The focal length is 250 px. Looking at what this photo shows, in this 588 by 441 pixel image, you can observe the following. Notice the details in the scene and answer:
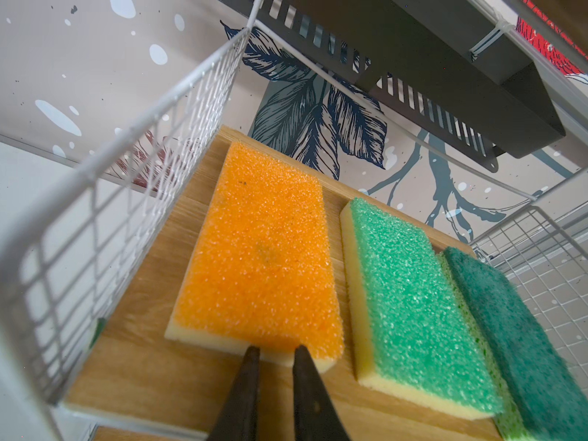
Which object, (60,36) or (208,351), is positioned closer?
(208,351)

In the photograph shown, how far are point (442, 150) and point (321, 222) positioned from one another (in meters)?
0.40

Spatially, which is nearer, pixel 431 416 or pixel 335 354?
pixel 335 354

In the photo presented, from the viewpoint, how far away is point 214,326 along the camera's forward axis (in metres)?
0.09

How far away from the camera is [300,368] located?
8.1 centimetres

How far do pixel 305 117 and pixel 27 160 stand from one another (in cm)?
43.1

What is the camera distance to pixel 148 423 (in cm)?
7.6

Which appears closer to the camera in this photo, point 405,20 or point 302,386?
point 302,386

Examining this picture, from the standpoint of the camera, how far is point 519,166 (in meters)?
0.48

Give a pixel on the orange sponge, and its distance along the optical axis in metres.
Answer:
[260,260], 0.113 metres

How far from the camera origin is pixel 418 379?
4.51 inches

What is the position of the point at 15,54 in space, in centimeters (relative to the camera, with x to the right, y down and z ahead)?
(-38.3, -21.3, 30.7)

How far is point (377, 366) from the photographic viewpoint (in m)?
0.11

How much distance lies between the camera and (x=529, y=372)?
0.15m

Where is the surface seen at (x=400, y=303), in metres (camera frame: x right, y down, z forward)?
(0.057, 0.042, 0.140)

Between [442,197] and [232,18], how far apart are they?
1.561 feet

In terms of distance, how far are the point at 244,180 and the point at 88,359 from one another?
0.322ft

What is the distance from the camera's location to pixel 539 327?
0.20m
